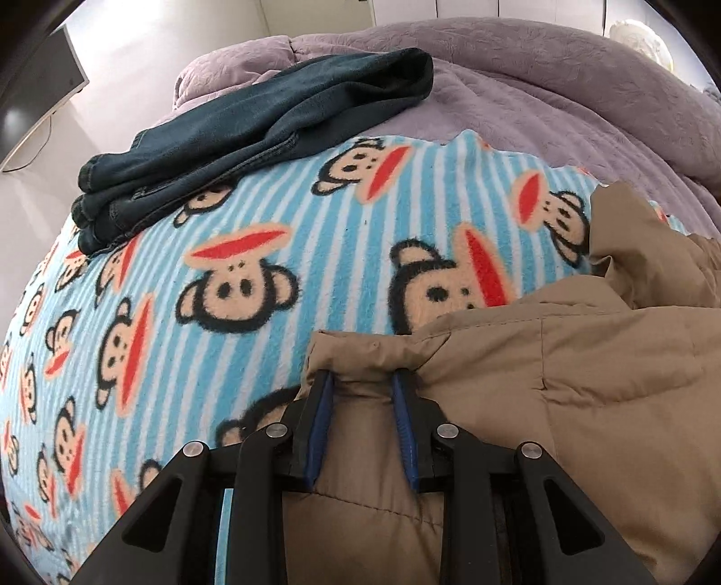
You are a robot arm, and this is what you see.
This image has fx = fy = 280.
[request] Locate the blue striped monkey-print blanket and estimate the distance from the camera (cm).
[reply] (270,234), 16 centimeters
